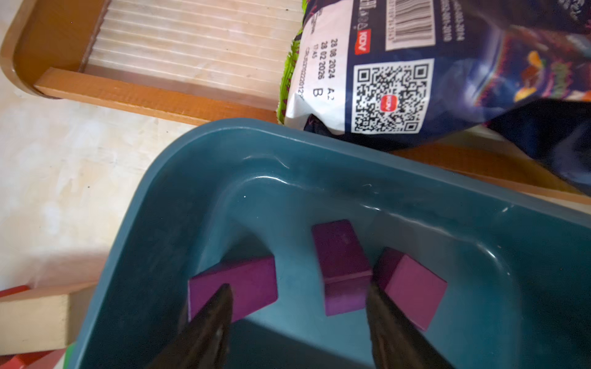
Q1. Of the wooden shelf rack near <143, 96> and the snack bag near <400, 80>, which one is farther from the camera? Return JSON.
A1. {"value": "wooden shelf rack"}

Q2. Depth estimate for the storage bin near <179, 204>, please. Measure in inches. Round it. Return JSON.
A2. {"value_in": 5}

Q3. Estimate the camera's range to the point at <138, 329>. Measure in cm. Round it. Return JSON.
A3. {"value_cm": 11}

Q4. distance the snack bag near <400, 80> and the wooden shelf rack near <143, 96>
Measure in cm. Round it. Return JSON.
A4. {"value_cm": 17}

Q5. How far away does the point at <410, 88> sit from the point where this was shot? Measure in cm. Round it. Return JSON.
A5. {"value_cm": 9}

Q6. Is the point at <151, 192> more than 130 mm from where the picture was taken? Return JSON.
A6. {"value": false}

